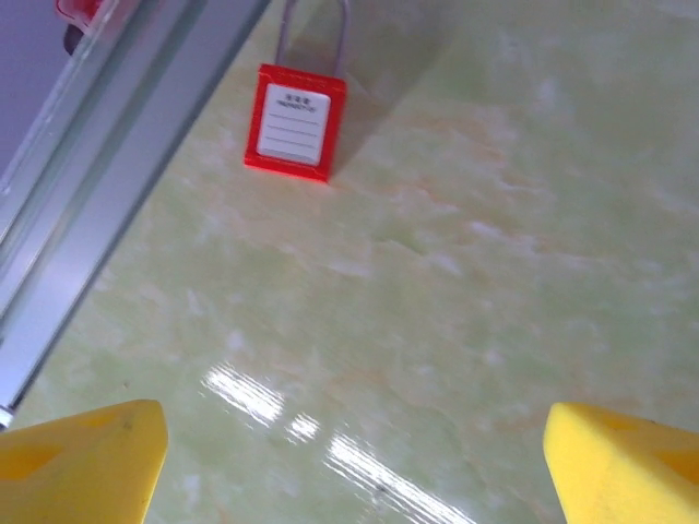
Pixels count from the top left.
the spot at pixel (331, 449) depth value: 0.228 m
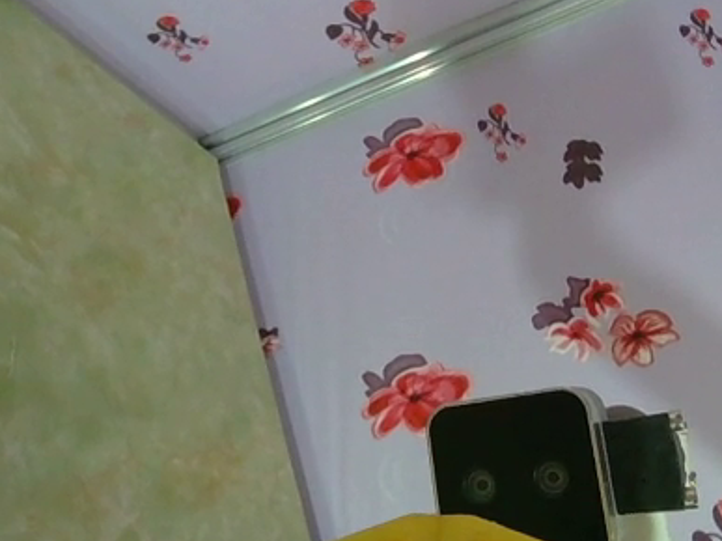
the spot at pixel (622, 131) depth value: 0.781 m
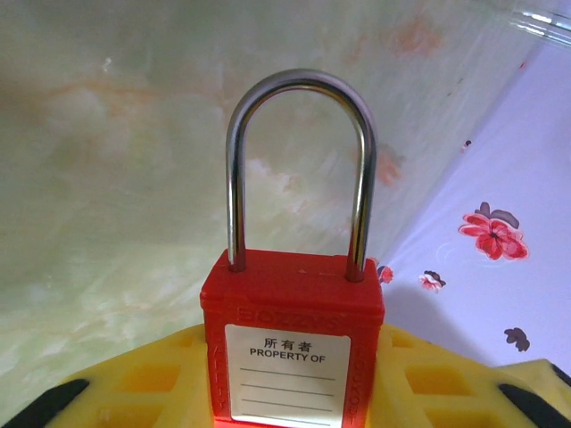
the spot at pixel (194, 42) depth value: 0.075 m
